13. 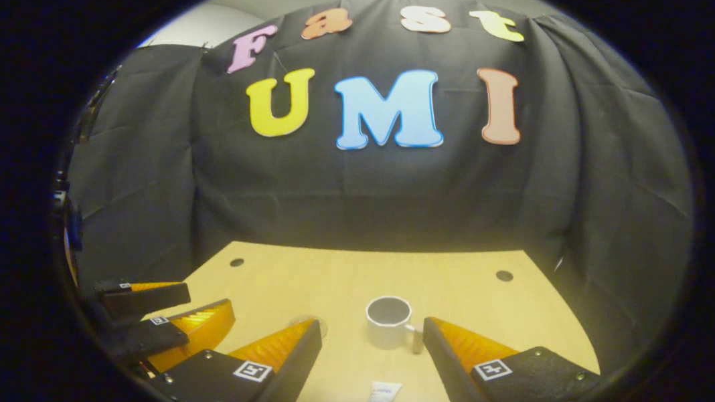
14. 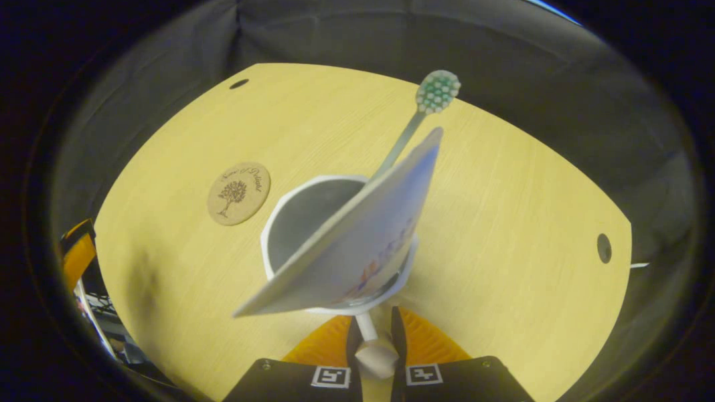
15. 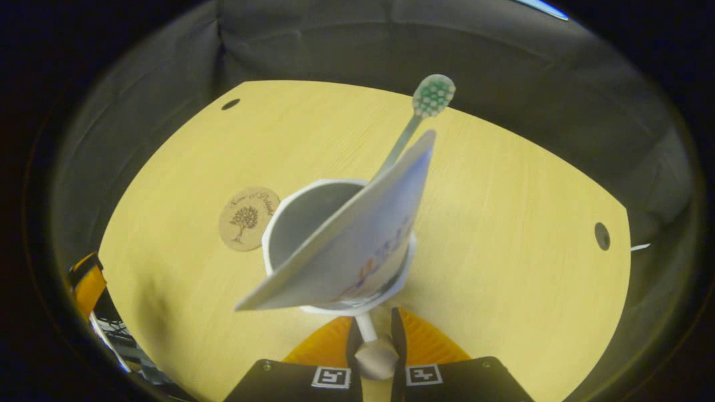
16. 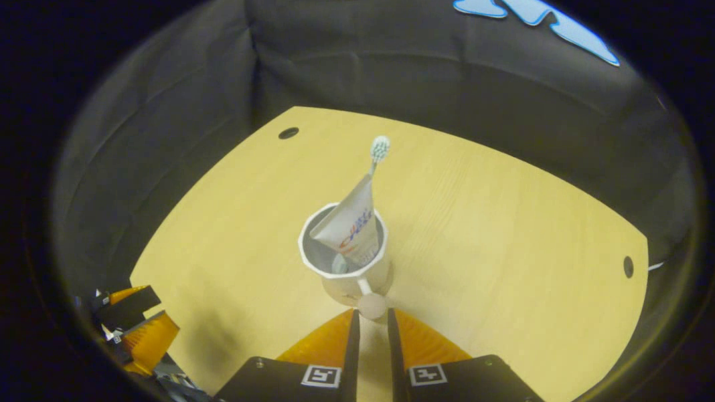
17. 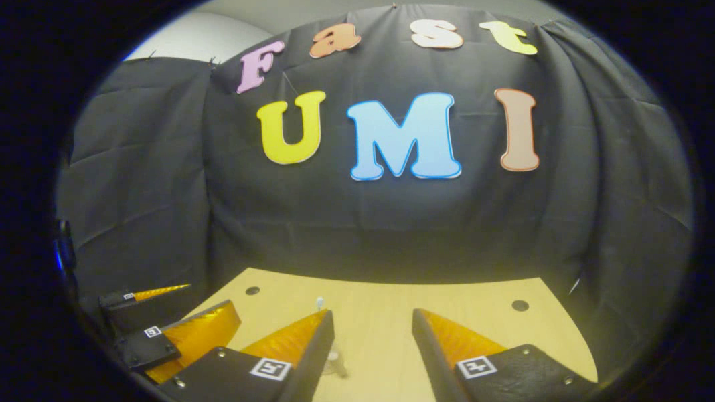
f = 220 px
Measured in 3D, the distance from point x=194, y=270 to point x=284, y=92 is 1021 mm.
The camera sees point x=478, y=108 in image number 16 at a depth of 386 mm.
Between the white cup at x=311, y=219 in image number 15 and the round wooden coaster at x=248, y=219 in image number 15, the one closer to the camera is the white cup.
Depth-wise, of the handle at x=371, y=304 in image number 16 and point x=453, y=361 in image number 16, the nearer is point x=453, y=361 in image number 16.
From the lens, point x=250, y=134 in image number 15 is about 365 mm away.
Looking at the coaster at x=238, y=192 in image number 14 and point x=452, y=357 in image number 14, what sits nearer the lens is point x=452, y=357 in image number 14.
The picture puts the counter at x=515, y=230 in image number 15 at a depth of 216 mm.
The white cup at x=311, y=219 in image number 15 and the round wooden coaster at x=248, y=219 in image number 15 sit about 165 mm from each other.
